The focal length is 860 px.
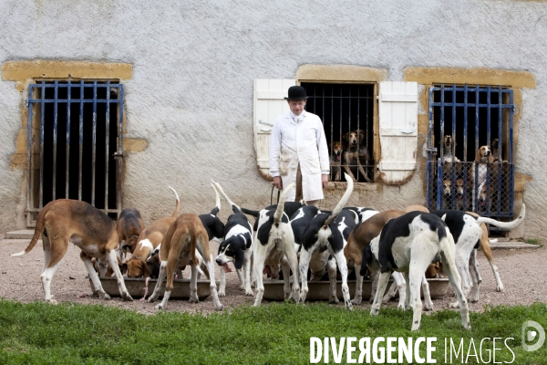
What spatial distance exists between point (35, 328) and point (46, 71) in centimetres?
706

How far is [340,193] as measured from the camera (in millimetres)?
13180

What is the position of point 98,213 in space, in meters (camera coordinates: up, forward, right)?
(-0.33, 8.92, -1.82)

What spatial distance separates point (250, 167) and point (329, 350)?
7.20 meters

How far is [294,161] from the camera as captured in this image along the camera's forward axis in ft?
33.1

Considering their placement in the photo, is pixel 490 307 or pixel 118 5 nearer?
pixel 490 307

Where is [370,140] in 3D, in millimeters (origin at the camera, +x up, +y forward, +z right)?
(753, 15211, 1724)

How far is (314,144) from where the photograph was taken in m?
10.0

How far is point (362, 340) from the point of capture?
6.23 m

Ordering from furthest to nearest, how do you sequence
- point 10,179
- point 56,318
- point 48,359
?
point 10,179 → point 56,318 → point 48,359

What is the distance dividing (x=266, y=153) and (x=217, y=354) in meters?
7.24

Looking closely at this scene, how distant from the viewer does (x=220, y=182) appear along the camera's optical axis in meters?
13.0

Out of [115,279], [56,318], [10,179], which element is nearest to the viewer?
[56,318]

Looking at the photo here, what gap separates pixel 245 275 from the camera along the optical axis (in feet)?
30.2

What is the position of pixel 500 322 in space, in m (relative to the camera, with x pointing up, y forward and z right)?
(-1.12, 6.83, 1.81)

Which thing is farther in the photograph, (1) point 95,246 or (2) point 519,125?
(2) point 519,125

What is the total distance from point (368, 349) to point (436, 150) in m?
7.54

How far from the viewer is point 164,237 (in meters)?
8.53

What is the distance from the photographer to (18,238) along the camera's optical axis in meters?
12.6

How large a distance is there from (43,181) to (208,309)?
6298 millimetres

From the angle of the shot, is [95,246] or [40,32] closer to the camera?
[95,246]

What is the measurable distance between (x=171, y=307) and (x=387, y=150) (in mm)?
5874

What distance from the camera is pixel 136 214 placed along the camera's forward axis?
10.3 m
